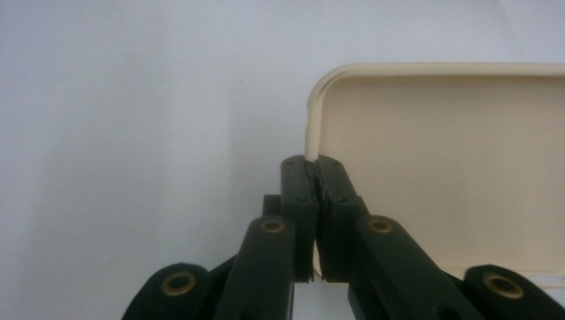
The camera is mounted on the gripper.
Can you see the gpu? No
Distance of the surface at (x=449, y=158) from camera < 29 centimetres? Yes
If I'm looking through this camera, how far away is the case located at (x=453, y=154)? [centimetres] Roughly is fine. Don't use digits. Thirteen centimetres
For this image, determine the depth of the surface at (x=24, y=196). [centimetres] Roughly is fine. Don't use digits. Thirteen centimetres
